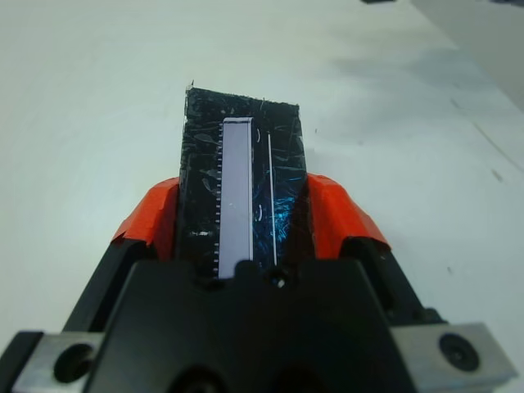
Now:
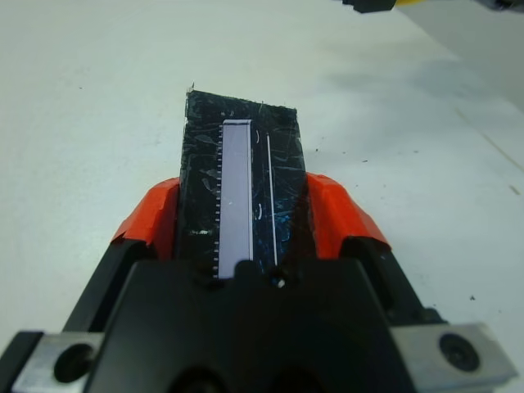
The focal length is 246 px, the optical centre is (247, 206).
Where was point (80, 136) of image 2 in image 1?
[98, 103]
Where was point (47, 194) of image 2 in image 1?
[67, 152]
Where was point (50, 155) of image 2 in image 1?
[70, 118]
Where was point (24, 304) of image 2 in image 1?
[48, 240]
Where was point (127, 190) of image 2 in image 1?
[139, 152]
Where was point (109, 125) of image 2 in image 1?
[124, 95]
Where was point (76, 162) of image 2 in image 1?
[94, 125]
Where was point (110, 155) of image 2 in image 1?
[125, 121]
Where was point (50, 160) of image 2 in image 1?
[70, 123]
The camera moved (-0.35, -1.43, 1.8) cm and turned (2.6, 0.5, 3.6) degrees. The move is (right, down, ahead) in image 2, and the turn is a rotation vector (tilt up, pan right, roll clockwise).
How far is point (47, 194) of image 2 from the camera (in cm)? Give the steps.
Match in image 1: (67, 152)
Lens distortion: small
Without the rotation = (67, 152) rotated by (-2.6, -0.5, -3.6) degrees = (62, 175)
Disparity in y = 175 - 194 = -19 px
Pixels from centre = 175 - 206 = -31 px
Depth = (focal length * move down - pixels from centre * move ahead) / disparity = (246 * (-1.43) - (-31) * 1.8) / (-19) = (-351.78 - (-55.8)) / (-19) = -295.98 / (-19) = 15.6 cm
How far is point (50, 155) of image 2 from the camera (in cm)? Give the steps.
Match in image 1: (70, 118)
Lens distortion: small
Without the rotation = (70, 118) rotated by (-2.6, -0.5, -3.6) degrees = (64, 141)
Disparity in x = 64 - 50 = 14 px
Pixels from centre = 64 - 247 = -183 px
Depth = (focal length * move right - pixels from centre * move ahead) / disparity = (246 * (-0.35) - (-183) * 1.8) / 14 = (-86.1 - (-329.4)) / 14 = 243.3 / 14 = 17.4 cm
